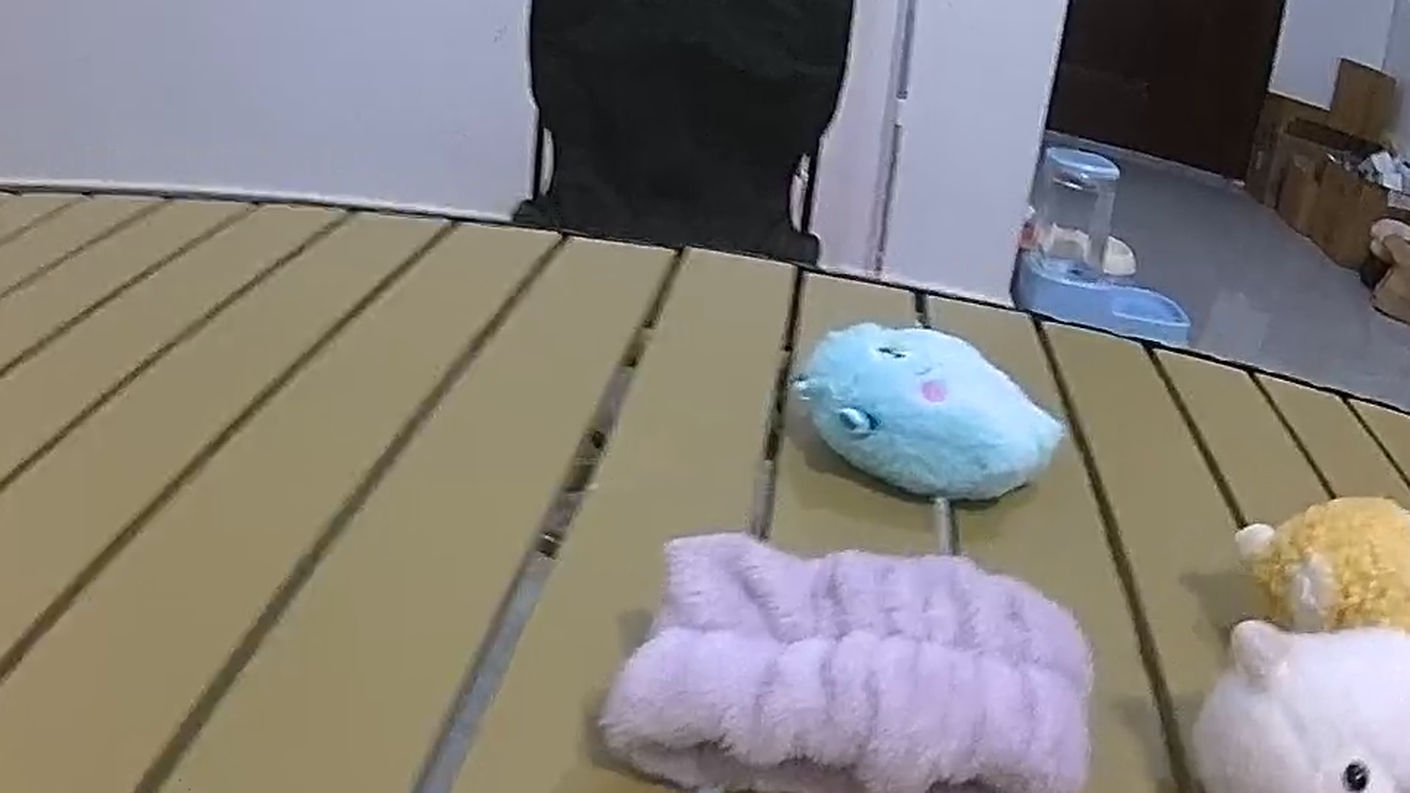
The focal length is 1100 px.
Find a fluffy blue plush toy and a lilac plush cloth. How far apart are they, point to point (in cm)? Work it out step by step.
Fluffy blue plush toy: pixel (915, 406), depth ~ 33.4 cm
Lilac plush cloth: pixel (899, 691), depth ~ 21.0 cm
Difference across the image ~ 8.3 cm
Depth difference = 33.4 - 21.0 = 12.4 cm
Distance = sqrt(difference across the image**2 + depth difference**2) = sqrt(8.3**2 + 12.4**2) = 14.9 cm
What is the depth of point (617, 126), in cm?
118.4
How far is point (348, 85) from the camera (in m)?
1.71
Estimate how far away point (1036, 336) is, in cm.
48.8
